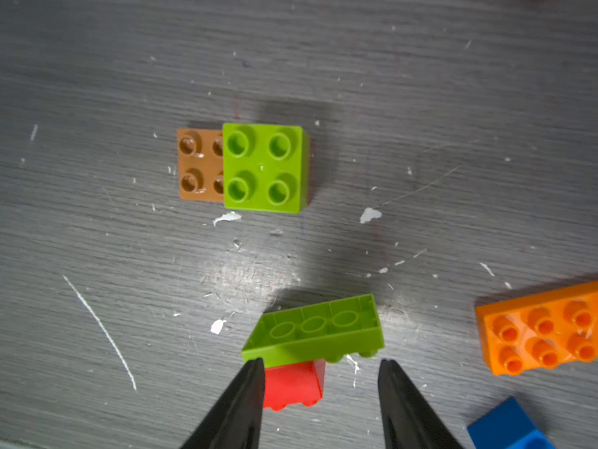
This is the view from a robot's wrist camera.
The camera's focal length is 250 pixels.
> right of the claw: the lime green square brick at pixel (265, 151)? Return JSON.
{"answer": false}
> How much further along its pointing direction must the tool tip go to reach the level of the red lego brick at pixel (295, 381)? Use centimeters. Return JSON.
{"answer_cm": 1}
